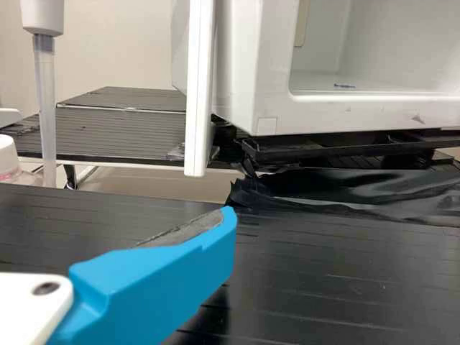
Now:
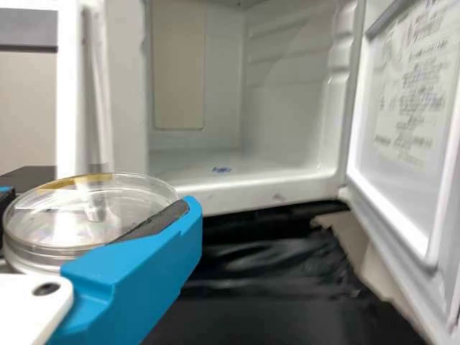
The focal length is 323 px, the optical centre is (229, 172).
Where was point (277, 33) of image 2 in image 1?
out of view
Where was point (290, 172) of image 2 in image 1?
[427, 94]
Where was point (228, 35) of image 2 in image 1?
out of view
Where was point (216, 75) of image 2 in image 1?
out of view
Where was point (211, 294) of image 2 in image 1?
[345, 214]
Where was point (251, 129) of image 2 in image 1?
[360, 48]
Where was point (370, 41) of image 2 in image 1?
out of view
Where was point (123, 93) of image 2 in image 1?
out of view
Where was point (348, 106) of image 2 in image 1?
out of view
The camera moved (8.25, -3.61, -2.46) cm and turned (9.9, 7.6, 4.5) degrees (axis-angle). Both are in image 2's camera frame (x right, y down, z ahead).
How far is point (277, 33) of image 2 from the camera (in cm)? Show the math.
In image 1: out of view, so can't triangulate
Depth ≈ 51.1 cm
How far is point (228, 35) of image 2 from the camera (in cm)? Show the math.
In image 1: out of view, so can't triangulate
Depth ≈ 58.1 cm
